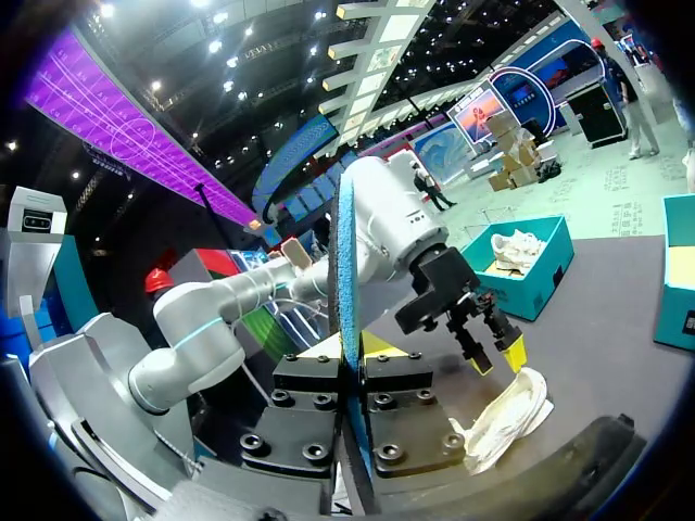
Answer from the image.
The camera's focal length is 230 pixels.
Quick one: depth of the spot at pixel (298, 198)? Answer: 7.49m
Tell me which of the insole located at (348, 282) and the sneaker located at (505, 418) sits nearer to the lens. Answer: The insole
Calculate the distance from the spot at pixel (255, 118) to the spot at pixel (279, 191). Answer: 2.65m
